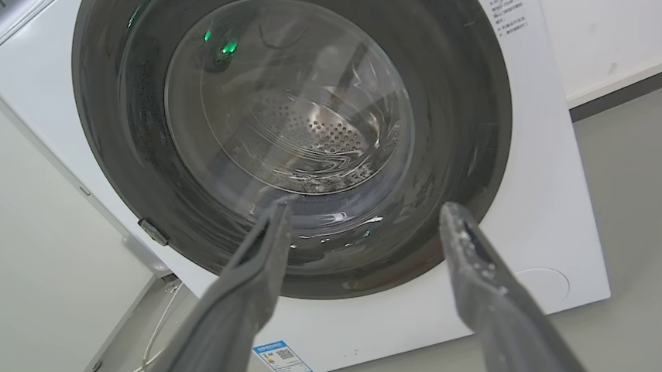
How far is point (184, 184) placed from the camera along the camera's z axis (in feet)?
1.722

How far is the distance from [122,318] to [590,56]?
65.46 inches

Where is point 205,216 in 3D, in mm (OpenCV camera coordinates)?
(-174, 42, 542)

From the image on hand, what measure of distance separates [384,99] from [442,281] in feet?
1.008

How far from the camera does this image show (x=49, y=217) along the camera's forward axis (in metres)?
1.254

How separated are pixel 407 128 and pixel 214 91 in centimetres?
24.3

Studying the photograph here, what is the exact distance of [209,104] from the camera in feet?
1.623

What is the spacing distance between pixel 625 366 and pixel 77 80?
81.7 cm

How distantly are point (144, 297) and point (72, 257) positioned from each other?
314 millimetres

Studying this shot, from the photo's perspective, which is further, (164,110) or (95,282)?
(95,282)

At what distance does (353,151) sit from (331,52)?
0.447 ft

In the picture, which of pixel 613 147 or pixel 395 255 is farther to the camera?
pixel 613 147

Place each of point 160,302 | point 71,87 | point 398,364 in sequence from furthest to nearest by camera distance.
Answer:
point 160,302, point 398,364, point 71,87

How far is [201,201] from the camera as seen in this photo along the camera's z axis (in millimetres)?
537

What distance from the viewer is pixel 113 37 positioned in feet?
1.356

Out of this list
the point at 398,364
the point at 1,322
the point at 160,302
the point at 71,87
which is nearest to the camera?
the point at 71,87

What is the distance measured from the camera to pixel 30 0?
436 millimetres

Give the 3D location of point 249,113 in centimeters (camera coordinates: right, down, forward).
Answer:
(-10.6, -9.5, 50.6)

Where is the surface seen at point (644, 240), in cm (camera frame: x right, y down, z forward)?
(58.0, 10.0, 65.2)

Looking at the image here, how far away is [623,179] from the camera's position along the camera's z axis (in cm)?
78.4

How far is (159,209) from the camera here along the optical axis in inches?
20.91

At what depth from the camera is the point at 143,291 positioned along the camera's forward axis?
146.8 cm

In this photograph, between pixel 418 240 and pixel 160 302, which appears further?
pixel 160 302
